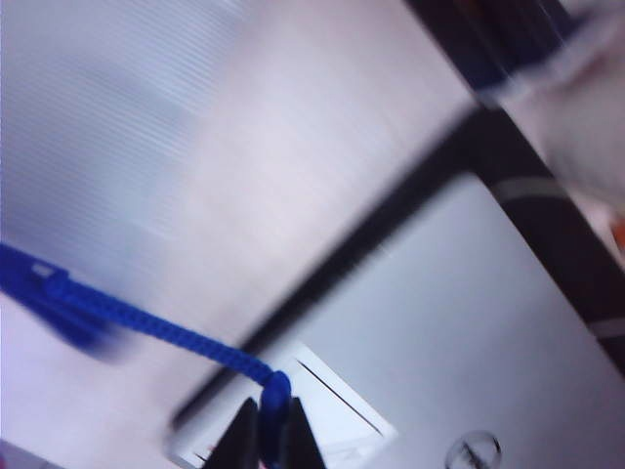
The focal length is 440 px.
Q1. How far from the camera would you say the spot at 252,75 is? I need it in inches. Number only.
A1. 8.9

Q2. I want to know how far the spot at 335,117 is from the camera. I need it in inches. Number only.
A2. 9.6

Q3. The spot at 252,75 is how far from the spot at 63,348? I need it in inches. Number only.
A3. 6.9

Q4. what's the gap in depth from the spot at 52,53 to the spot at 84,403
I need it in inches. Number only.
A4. 1.8

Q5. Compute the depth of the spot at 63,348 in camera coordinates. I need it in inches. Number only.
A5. 9.3

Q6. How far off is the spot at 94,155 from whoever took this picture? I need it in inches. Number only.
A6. 8.5

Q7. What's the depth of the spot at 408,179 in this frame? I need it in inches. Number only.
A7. 10.3

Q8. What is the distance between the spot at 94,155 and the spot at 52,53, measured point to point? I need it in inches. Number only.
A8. 1.9

